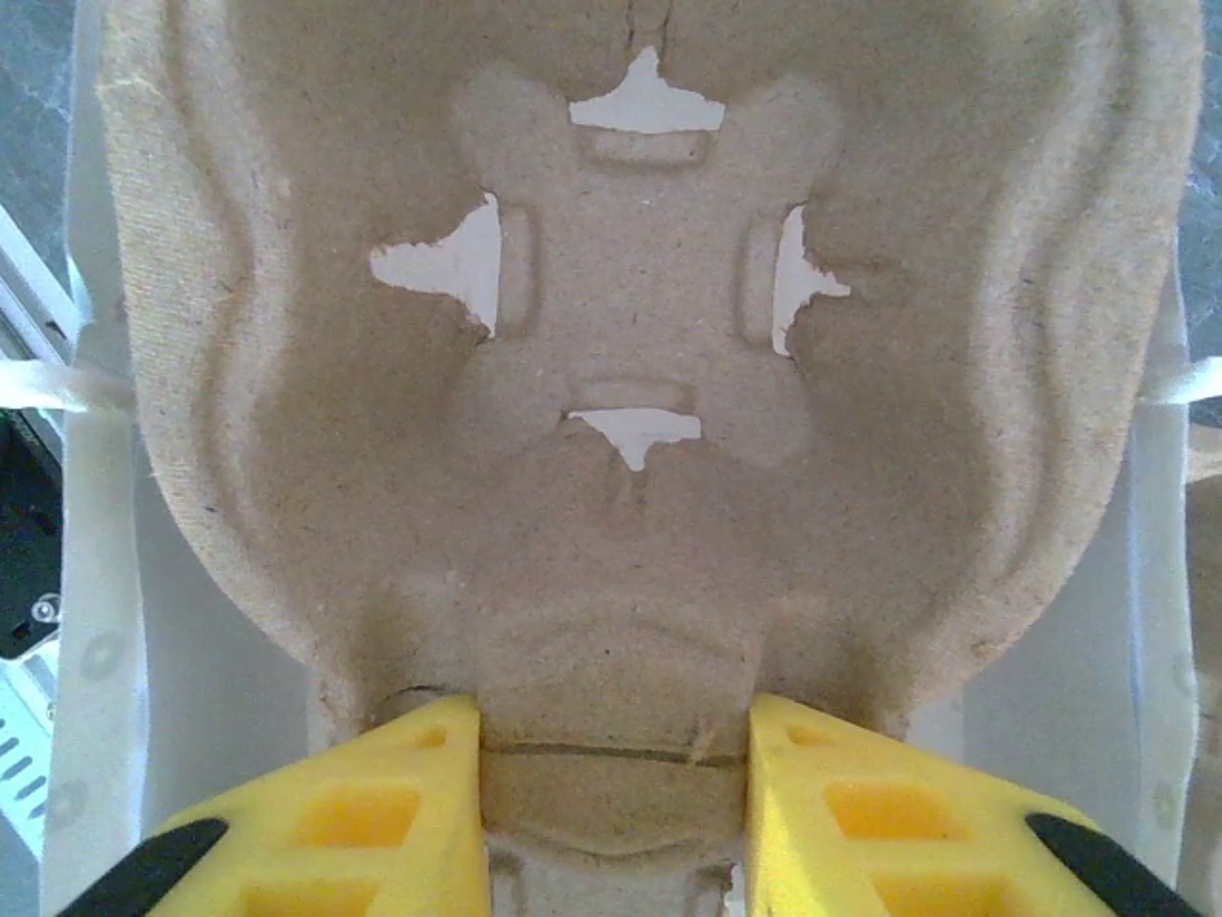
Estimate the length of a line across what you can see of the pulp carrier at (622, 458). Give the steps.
Physical size ≈ 10.3 cm
Opposite edges: (151, 458), (1121, 458)
Size in pixels = 1121 − 151 = 970 px
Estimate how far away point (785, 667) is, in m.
0.095
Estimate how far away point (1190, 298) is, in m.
0.350
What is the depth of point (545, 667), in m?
0.085
